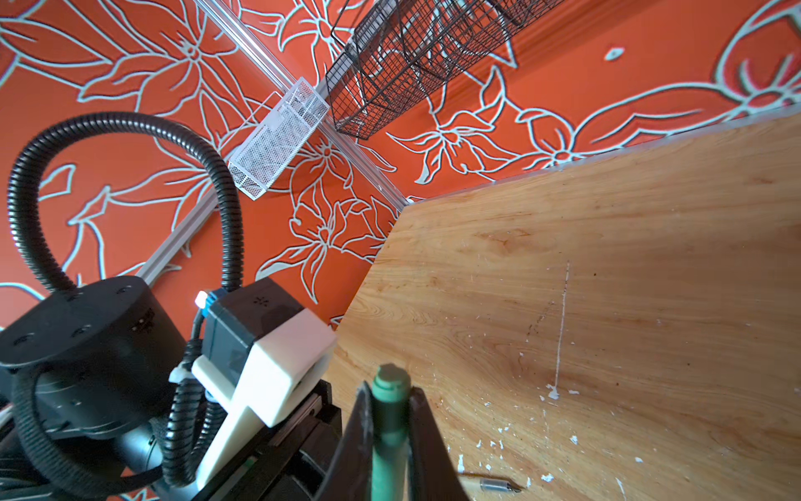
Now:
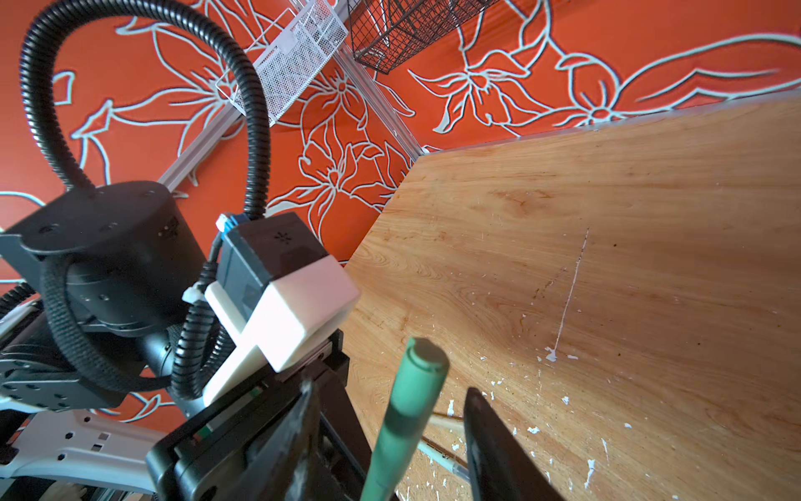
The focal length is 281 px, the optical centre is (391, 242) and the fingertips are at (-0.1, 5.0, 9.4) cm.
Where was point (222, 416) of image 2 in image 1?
[219, 495]
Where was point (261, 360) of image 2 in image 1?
[253, 424]
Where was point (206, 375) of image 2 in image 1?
[198, 457]
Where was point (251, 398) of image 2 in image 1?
[246, 470]
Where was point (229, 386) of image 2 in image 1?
[223, 461]
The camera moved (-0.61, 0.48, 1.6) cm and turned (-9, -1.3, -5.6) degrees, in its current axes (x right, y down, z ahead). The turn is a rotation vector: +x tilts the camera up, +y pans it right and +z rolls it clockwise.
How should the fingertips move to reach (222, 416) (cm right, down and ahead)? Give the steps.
Same point in image 1: (219, 495)
Lens distortion: small
Without the rotation = (219, 495) rotated by (9, 1.3, 5.6) degrees = (227, 407)
Parallax in y = 407 − 416 = -9 px, too small to triangulate
Depth ≈ 12.7 cm
Right of the camera ≈ -7.6 cm
Down from the camera ≈ 7.4 cm
Offset = (right, down, depth) − fingertips = (-7.6, 7.4, 12.7) − (-0.1, 5.0, 9.4) = (-7.5, 2.4, 3.3) cm
Between the fingers? no
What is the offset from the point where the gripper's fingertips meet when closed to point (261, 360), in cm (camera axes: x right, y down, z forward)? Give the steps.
Same point in image 1: (253, 424)
Lens distortion: small
Without the rotation = (253, 424) rotated by (9, 1.3, 5.6) degrees = (258, 353)
Parallax in y = 353 − 360 = -7 px, too small to triangulate
Depth ≈ 12.5 cm
Right of the camera ≈ -5.8 cm
Down from the camera ≈ 4.9 cm
Offset = (right, down, depth) − fingertips = (-5.8, 4.9, 12.5) − (-0.1, 5.0, 9.4) = (-5.7, -0.1, 3.1) cm
Between the fingers? no
